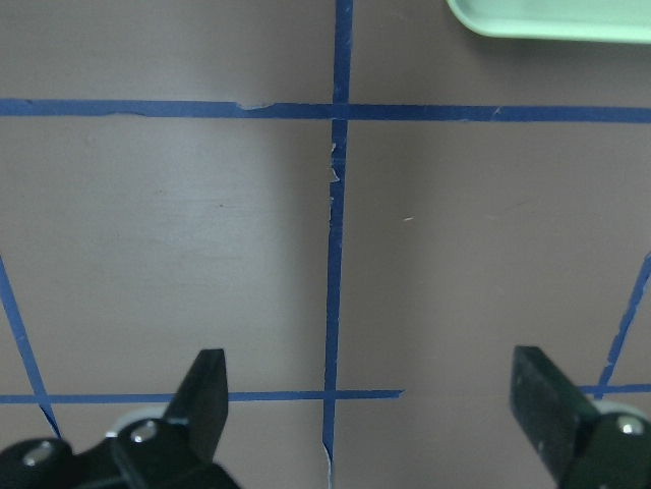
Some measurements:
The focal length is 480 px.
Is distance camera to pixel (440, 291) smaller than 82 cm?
yep
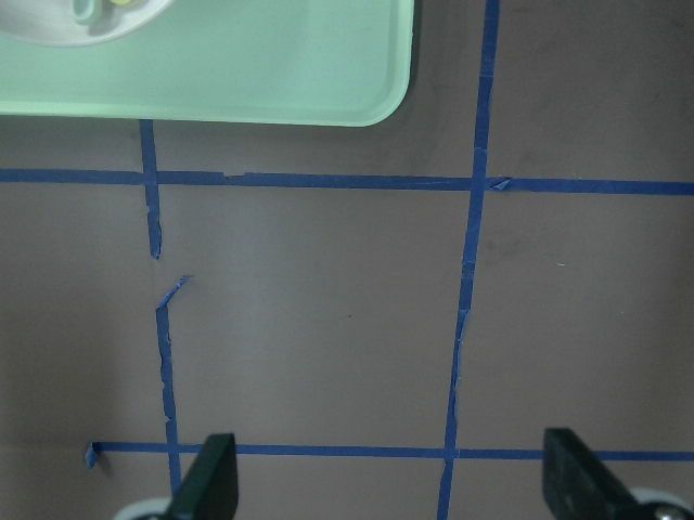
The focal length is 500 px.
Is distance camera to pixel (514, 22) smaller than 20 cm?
nope
